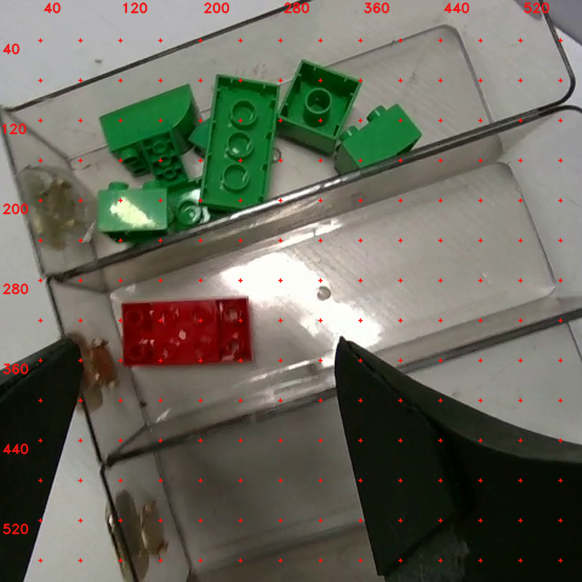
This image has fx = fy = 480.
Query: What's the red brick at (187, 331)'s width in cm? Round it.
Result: 3 cm
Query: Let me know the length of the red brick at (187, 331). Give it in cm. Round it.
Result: 6 cm
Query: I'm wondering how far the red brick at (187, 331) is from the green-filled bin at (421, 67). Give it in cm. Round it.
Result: 19 cm
